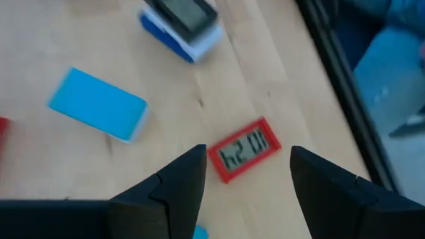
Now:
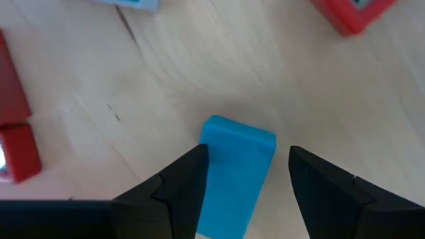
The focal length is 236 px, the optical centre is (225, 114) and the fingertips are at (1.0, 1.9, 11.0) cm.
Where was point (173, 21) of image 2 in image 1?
[139, 151]
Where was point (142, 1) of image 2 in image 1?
[129, 140]
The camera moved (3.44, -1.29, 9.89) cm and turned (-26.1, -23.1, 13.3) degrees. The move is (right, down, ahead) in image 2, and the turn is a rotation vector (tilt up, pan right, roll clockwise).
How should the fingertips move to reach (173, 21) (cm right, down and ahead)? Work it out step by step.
Same point in image 1: (139, 151)
Lens distortion: small
Without the rotation = (139, 151) rotated by (26.1, 23.1, -13.3) degrees = (235, 49)
Shift in x = 235 - 173 = 62 px
Pixels from centre = 235 - 225 = 10 px
Depth = (focal length * move right - pixels from centre * move ahead) / shift = (236 * 3.44 - 10 * 9.89) / 62 = (811.84 - 98.9) / 62 = 712.94 / 62 = 11.5 cm
Right of the camera = (x - centre x) * depth / focal length = (173 - 225) * 11.5 / 236 = -2.5 cm
Down from the camera = (y - centre y) * depth / focal length = (21 - 114) * 11.5 / 236 = -4.5 cm
From the fingertips = (right, down, depth) - fingertips = (-2.5, -4.5, 11.5) - (1.0, 1.9, 11.0) = (-3.5, -6.4, 0.5) cm
Between the fingers? no
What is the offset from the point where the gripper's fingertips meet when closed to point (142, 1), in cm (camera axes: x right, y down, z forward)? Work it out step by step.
Same point in image 1: (129, 140)
Lens distortion: small
Without the rotation = (129, 140) rotated by (26.1, 23.1, -13.3) degrees = (224, 41)
Shift in x = 224 - 142 = 82 px
Pixels from centre = 224 - 225 = -1 px
Depth = (focal length * move right - pixels from centre * move ahead) / shift = (236 * 3.44 - (-1) * 9.89) / 82 = (811.84 - (-9.89)) / 82 = 821.73 / 82 = 10.0 cm
Right of the camera = (x - centre x) * depth / focal length = (142 - 225) * 10.0 / 236 = -3.5 cm
Down from the camera = (y - centre y) * depth / focal length = (1 - 114) * 10.0 / 236 = -4.8 cm
From the fingertips = (right, down, depth) - fingertips = (-3.5, -4.8, 10.0) - (1.0, 1.9, 11.0) = (-4.5, -6.7, -1.0) cm
Between the fingers? no
